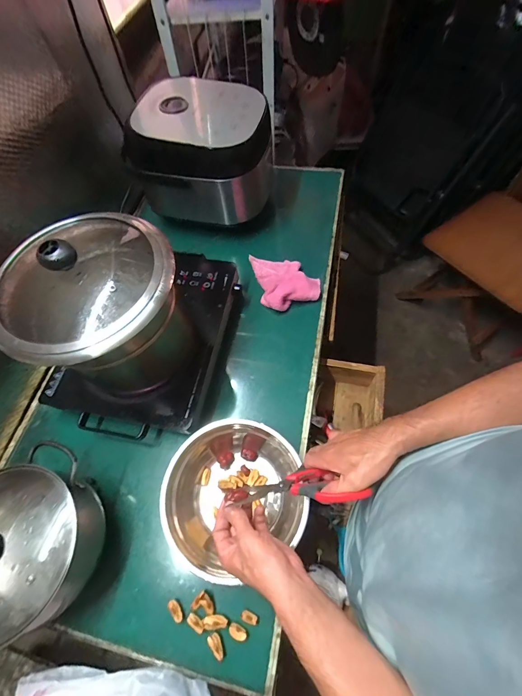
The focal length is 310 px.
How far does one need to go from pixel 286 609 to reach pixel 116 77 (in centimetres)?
114.8

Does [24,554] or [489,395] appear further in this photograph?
[24,554]

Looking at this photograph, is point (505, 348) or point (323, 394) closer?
point (323, 394)

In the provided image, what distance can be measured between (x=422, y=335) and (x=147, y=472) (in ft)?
5.223

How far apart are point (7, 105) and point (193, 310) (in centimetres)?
48.6

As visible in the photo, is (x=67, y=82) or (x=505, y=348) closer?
(x=67, y=82)

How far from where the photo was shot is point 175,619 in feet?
1.576

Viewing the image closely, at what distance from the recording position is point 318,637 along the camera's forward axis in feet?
1.070

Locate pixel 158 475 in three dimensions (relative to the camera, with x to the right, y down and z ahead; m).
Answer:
(-0.195, 0.243, 0.596)

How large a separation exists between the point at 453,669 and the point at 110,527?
0.551 m

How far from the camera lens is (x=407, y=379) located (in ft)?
5.133

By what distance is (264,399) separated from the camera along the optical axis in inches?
25.09

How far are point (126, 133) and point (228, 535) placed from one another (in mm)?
825

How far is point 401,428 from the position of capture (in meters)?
0.395

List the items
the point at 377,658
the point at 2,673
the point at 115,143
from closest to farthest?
the point at 377,658
the point at 2,673
the point at 115,143

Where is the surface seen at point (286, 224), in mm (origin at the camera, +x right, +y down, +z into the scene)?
(96, -459, 1158)

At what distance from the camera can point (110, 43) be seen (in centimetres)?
73.5

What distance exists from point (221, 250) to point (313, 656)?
2.919ft

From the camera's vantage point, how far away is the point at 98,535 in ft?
1.710

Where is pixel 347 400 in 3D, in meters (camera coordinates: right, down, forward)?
(0.218, 0.133, 0.789)

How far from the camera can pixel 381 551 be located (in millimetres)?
345

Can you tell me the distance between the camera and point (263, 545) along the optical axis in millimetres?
382

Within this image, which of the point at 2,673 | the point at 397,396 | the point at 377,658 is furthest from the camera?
the point at 397,396
